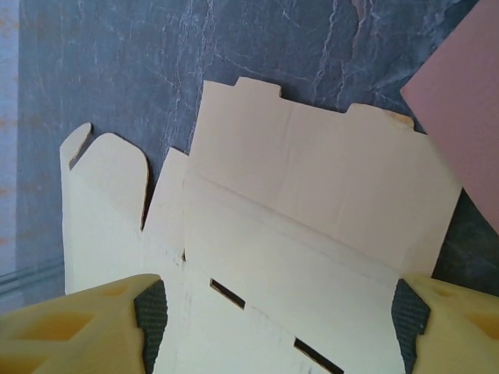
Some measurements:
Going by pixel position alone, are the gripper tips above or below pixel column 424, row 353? above
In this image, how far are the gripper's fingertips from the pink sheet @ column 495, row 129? 6.6 centimeters
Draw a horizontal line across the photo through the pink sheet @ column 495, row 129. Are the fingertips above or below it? below
